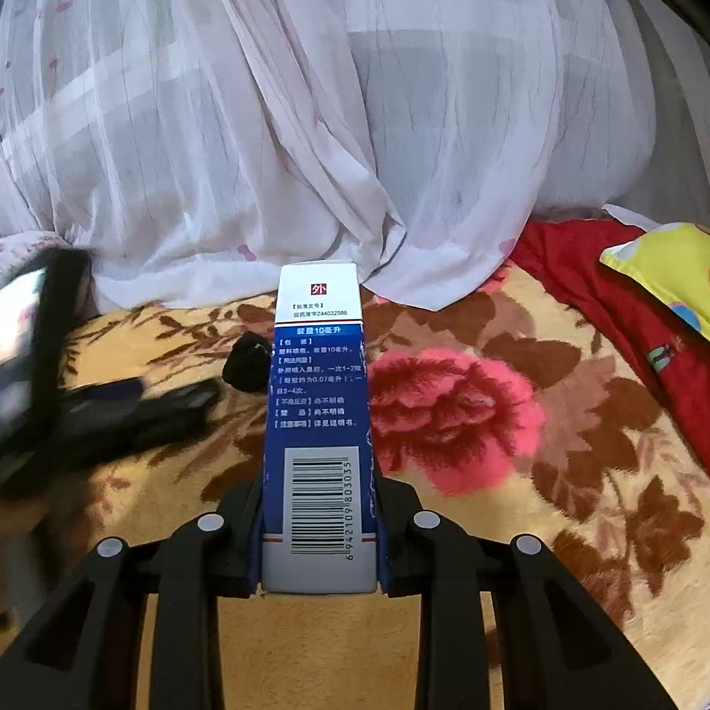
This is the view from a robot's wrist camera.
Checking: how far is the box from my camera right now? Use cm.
8.6
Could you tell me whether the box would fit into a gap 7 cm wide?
Yes
